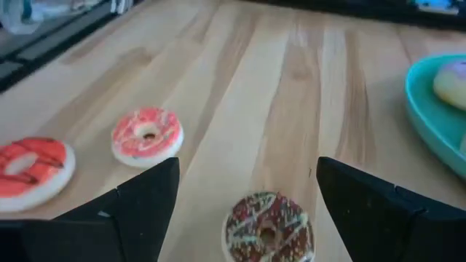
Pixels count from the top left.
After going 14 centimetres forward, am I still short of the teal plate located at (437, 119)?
No
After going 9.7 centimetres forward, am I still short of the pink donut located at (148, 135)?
No
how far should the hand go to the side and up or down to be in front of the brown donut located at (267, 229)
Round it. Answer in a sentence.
Move 1 centimetre right and 4 centimetres down to align with the brown donut located at (267, 229).
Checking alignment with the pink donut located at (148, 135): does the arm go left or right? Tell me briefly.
The pink donut located at (148, 135)? left.
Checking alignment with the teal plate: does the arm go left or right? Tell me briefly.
Right, that's it.
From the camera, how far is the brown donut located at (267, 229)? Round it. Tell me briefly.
That's 12 centimetres.
